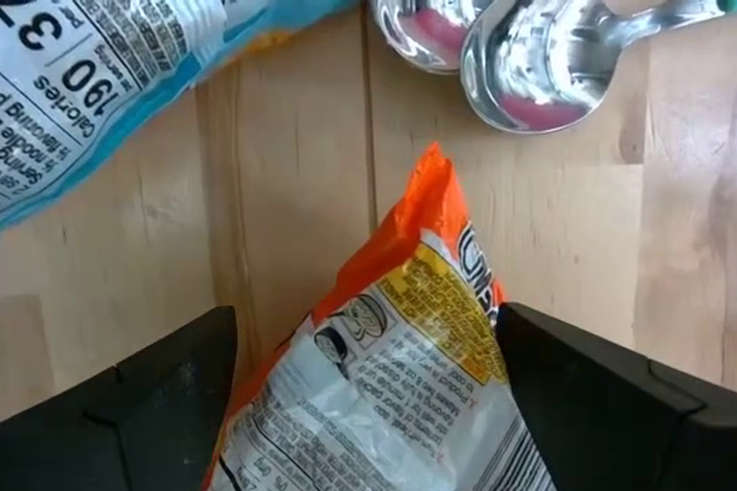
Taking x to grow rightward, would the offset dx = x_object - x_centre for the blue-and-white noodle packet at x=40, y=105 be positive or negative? Negative
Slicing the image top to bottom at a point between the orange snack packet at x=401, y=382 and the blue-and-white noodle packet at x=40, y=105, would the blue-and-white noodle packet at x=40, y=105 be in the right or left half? Left
